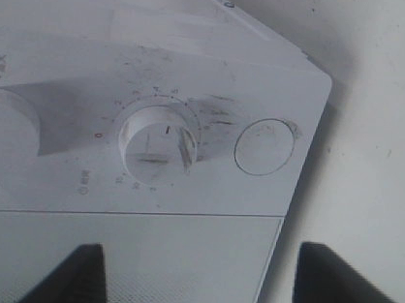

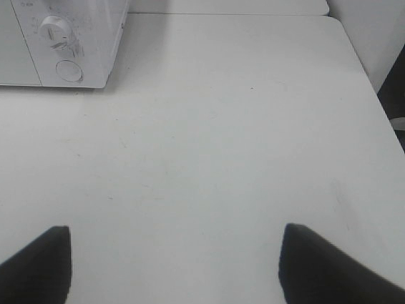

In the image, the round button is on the left.
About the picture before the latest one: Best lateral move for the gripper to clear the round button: left.
